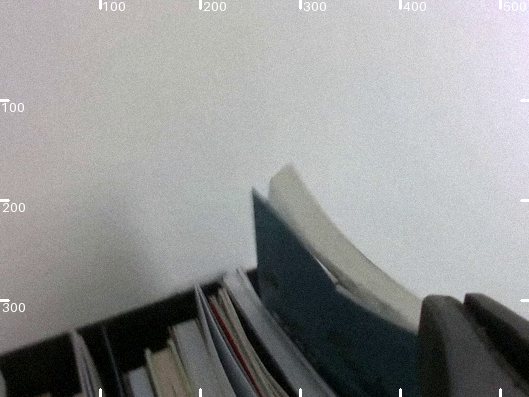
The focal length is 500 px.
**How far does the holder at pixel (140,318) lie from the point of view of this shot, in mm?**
It's 432 millimeters away.

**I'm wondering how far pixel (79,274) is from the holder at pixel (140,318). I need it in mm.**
About 65 millimeters apart.

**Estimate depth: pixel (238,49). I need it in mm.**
Its depth is about 452 millimeters.

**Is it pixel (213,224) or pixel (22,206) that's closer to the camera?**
Should be pixel (22,206).

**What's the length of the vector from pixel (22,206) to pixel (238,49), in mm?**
Just about 225 millimeters.

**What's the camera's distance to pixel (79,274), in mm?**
The depth is 432 millimeters.

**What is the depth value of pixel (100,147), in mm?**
Roughly 422 millimeters from the viewpoint.

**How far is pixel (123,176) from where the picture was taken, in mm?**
Approximately 432 millimeters.

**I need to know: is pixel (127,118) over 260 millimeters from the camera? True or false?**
True.

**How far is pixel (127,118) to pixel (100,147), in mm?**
It comes to 34 millimeters.

